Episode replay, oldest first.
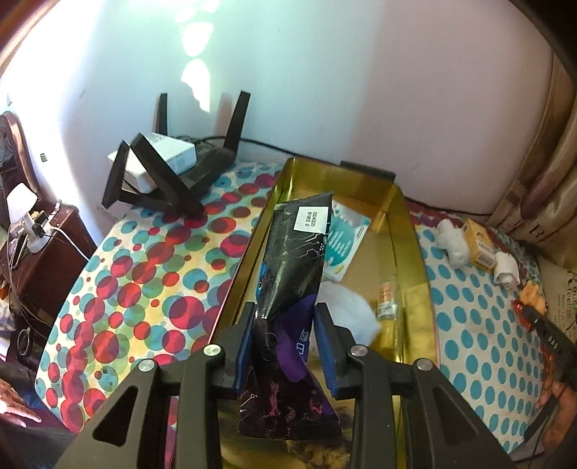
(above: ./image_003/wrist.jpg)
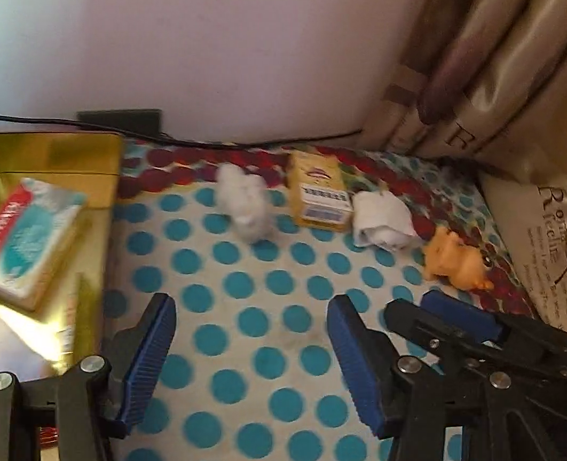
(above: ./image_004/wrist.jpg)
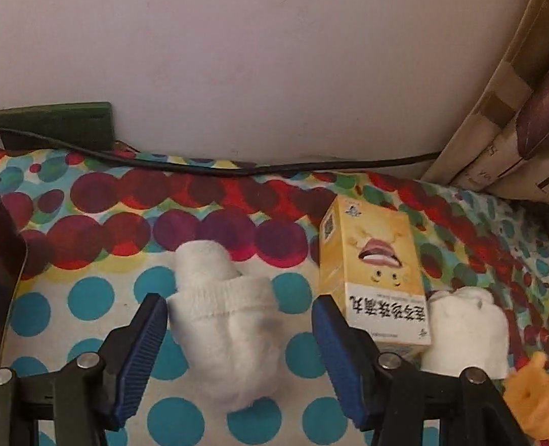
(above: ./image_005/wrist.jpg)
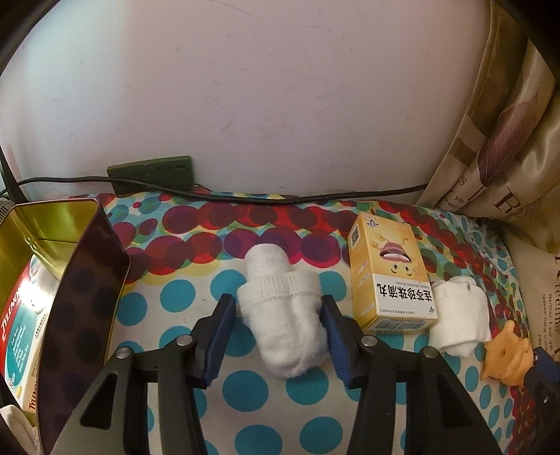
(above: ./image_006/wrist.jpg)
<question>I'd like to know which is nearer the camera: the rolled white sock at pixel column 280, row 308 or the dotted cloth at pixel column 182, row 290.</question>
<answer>The rolled white sock</answer>
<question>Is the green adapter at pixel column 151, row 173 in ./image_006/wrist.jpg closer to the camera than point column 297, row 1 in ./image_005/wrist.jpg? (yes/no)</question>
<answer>No</answer>
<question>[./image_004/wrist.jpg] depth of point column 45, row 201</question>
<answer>8.1 inches</answer>
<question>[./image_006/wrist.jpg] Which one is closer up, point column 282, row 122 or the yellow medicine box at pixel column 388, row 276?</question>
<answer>The yellow medicine box at pixel column 388, row 276</answer>
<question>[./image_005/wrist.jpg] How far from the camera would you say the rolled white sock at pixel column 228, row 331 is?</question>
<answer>4.1 inches</answer>
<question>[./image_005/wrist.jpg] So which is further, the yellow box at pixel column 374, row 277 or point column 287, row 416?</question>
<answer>The yellow box at pixel column 374, row 277</answer>
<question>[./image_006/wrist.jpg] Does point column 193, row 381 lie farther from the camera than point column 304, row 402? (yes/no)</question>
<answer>No</answer>
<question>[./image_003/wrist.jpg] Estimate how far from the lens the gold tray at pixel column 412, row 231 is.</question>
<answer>7.9 inches</answer>
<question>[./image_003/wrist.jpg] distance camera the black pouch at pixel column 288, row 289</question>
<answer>4.5 inches</answer>
